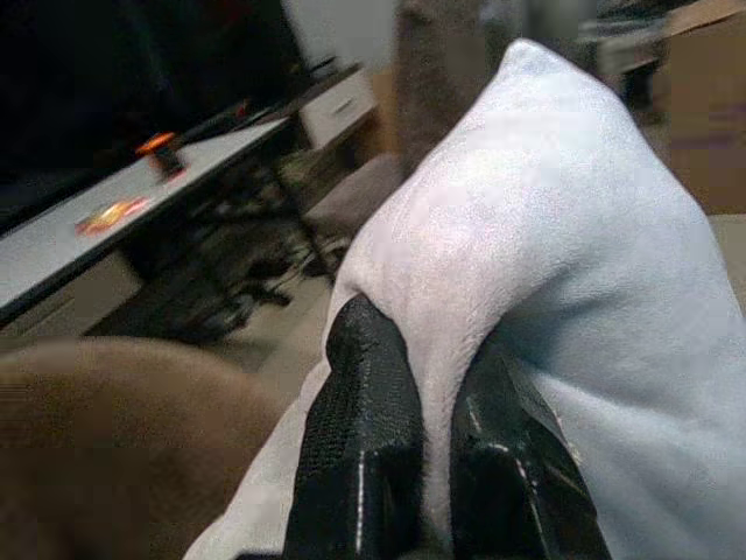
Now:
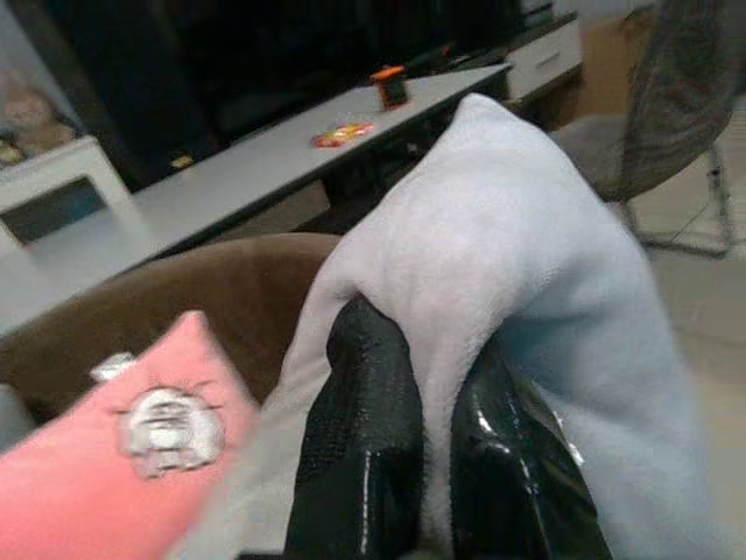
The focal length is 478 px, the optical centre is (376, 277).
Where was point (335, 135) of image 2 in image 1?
[100, 219]
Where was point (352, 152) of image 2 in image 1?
[113, 236]
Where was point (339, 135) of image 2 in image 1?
[106, 218]
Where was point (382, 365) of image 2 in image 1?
on the gripper
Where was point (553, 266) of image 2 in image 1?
on the gripper
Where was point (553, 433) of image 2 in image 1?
on the gripper
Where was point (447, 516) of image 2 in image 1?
on the gripper
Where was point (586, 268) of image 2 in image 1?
on the gripper
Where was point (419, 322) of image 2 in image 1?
moved
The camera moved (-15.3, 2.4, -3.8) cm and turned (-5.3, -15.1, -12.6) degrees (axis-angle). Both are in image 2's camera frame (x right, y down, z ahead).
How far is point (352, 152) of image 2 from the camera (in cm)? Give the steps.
Match in image 1: (113, 236)
Lens distortion: small
Without the rotation = (113, 236) rotated by (5.3, 15.1, 12.6) degrees = (274, 158)
Disparity in x = 274 - 352 = -78 px
Pixels from centre = 274 - 376 = -102 px
Depth = (focal length × move right - pixels from centre × move ahead) / disparity = (478 × (-15.3) - (-102) × (-3.8)) / (-78) = (-7313.4 - 387.6) / (-78) = -7701 / (-78) = 98.7 cm
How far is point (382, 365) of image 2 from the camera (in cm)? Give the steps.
Match in image 1: it moves with the camera, so can't triangulate
Depth ≈ 6.6 cm
